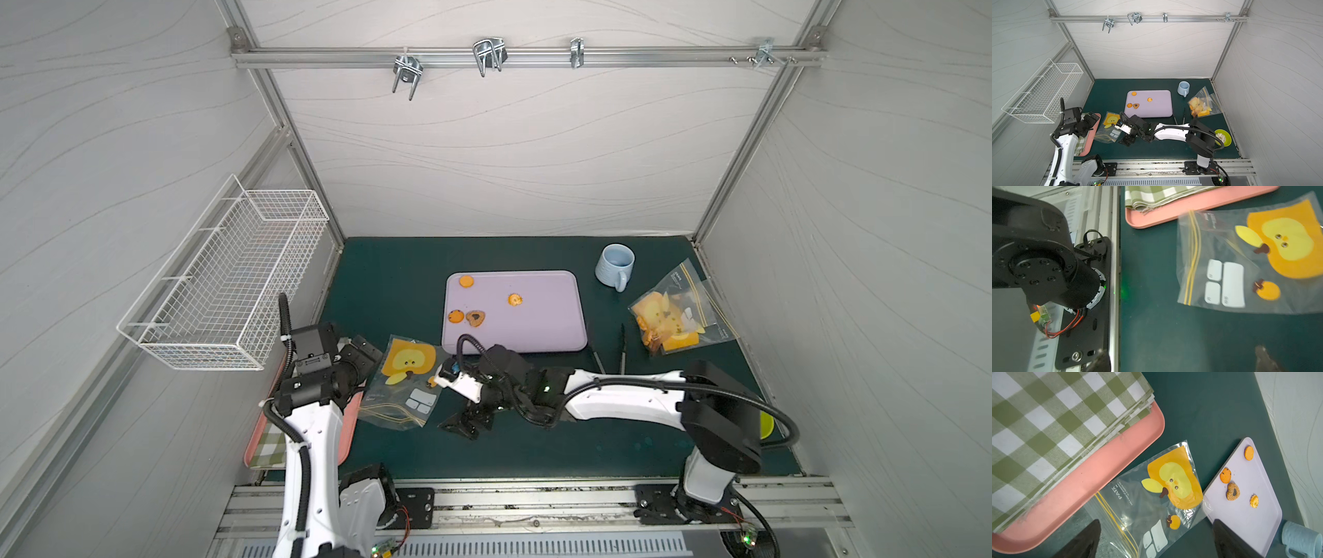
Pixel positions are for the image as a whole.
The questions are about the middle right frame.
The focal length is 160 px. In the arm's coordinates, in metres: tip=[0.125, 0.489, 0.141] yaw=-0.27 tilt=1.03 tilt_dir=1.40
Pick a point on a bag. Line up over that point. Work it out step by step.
Bag: pixel (1245, 267)
Where the gripper would land: (1199, 369)
Error right in the picture ≈ 0.075 m
Error up in the picture ≈ 0.122 m
Picture right, in the arm's axes = (cos(yaw), sin(yaw)) = (cos(-0.27), sin(-0.27)) = (0.964, -0.267)
Picture up, in the arm's axes = (-sin(yaw), cos(yaw)) = (0.267, 0.964)
Move = error right · picture right + error up · picture up = 0.075 · (0.964, -0.267) + 0.122 · (0.267, 0.964) = (0.105, 0.098) m
Target = tip + move = (0.125, 0.489) + (0.105, 0.098) = (0.230, 0.587) m
Distance to move = √(0.105² + 0.098²) = 0.144 m
Already lined up (within 0.02 m)? 0.144 ≥ 0.02, so no
